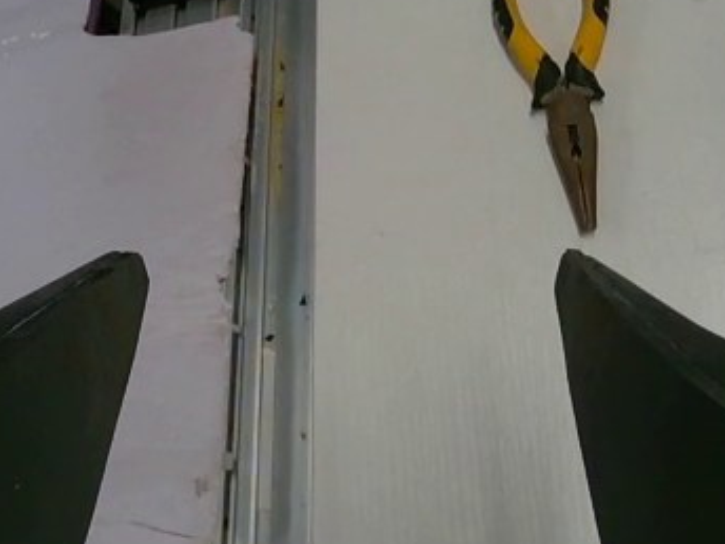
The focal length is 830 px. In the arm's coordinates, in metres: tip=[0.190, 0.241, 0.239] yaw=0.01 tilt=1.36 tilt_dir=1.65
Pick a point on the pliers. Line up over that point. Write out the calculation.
Pliers: pixel (555, 74)
Going straight down, the gripper lands at: (538, 455)
Error right in the picture ≈ 0.024 m
Error up in the picture ≈ 0.173 m
Picture right, in the arm's axes = (cos(yaw), sin(yaw)) = (cos(0.01), sin(0.01)) = (1.000, 0.010)
Picture up, in the arm's axes = (-sin(yaw), cos(yaw)) = (-0.010, 1.000)
Move = error right * picture right + error up * picture up = 0.024 * (1.000, 0.010) + 0.173 * (-0.010, 1.000) = (0.022, 0.173) m
Target = tip + move = (0.190, 0.241) + (0.022, 0.173) = (0.212, 0.414) m
Distance to move = sqrt(0.022^2 + 0.173^2) = 0.174 m
Lined up before moving (within 0.02 m)? 0.174 >= 0.02, so no
